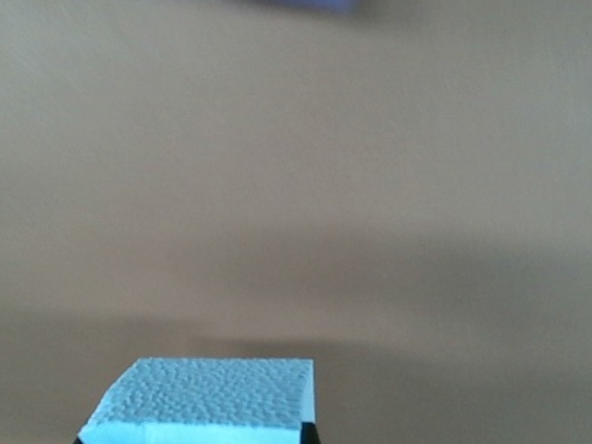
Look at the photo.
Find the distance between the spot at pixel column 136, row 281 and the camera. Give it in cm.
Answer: 23.5
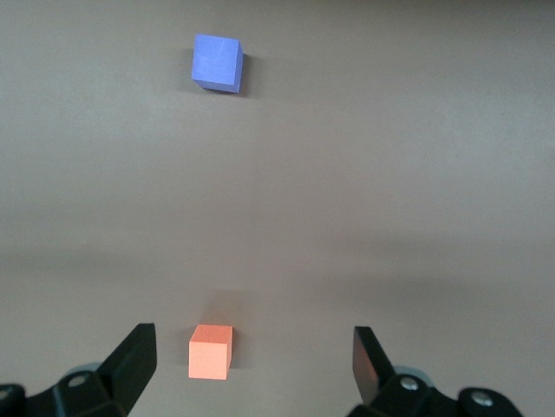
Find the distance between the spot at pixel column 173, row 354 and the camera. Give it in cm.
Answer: 58.7
